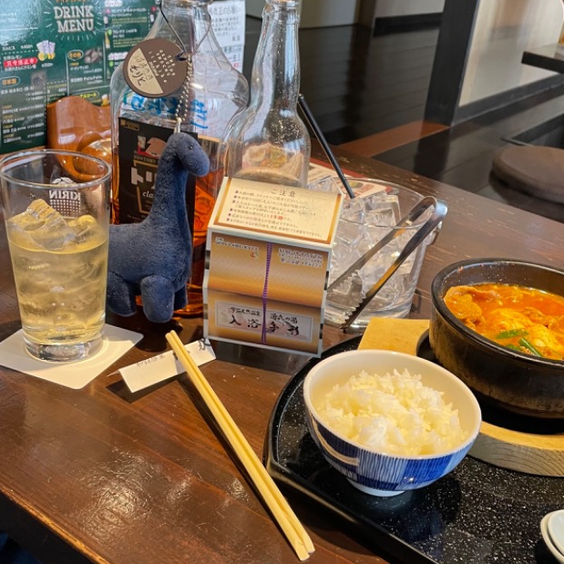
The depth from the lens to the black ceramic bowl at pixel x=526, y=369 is 63.8 cm.
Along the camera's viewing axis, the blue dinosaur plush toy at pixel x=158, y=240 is 71.0 cm out.
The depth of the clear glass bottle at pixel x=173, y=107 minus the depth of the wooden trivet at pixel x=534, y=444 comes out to 12.5 cm.
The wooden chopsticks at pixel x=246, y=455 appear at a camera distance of 63.1 cm.
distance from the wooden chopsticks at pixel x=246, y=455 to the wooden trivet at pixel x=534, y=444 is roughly 17.3 cm
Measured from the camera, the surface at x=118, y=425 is 65.0 cm away.
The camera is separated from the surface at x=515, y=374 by 64.3 cm.
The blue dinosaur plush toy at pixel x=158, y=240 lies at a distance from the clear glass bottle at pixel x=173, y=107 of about 12.0 cm.
